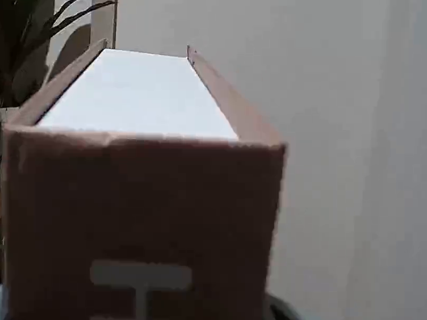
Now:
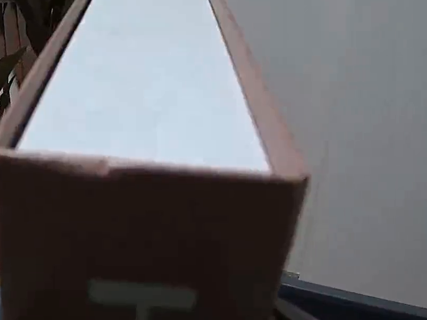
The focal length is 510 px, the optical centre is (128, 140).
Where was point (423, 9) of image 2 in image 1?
out of view
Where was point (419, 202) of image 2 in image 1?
out of view
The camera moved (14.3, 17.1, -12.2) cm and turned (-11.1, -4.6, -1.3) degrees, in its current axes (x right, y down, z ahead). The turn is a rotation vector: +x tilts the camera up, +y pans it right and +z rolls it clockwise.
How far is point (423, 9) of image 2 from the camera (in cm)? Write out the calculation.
Match in image 1: out of view, so can't triangulate
Depth ≈ 121.9 cm
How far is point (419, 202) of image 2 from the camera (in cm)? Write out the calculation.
Match in image 1: out of view, so can't triangulate
Depth ≈ 138.5 cm
